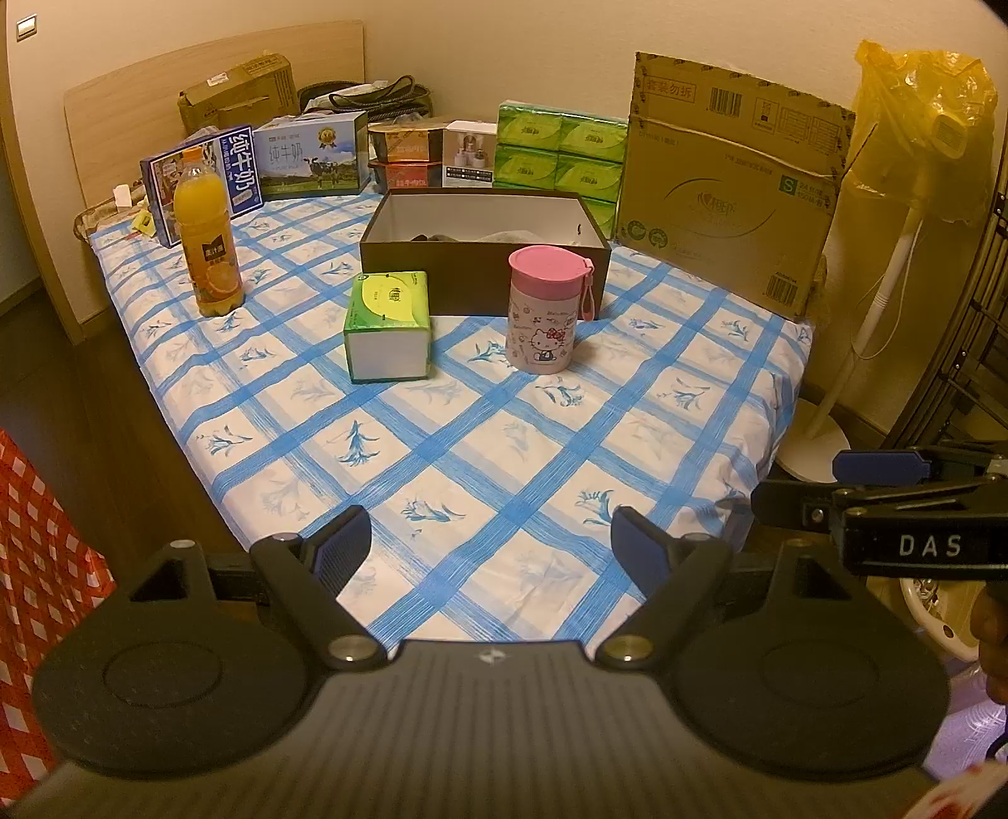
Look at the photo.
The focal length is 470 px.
Splitting the image with a vertical line between the green tissue pack and the pink cup, is the pink cup in the right or left part?
right

If the green tissue pack and the pink cup were packed into a tray keeping their left-to-right order from the photo, which end would the green tissue pack go in, left or right?
left

